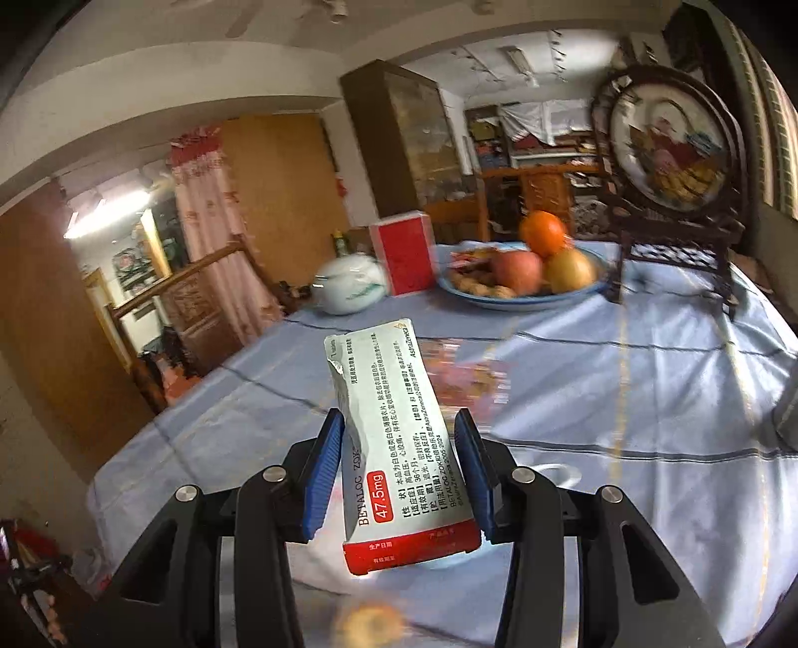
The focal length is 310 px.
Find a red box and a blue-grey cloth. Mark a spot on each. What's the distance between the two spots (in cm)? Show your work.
Red box: pixel (403, 239), depth ≈ 52.8 cm
Blue-grey cloth: pixel (655, 395), depth ≈ 21.6 cm
Gap in the image plane ≈ 33.3 cm
Depth gap = 52.8 - 21.6 = 31.2 cm
Total distance = sqrt(gap in the image plane^2 + depth gap^2) = sqrt(33.3^2 + 31.2^2) = 45.6 cm
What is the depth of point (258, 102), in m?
1.440
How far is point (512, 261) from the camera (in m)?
0.426
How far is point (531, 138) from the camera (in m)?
3.679
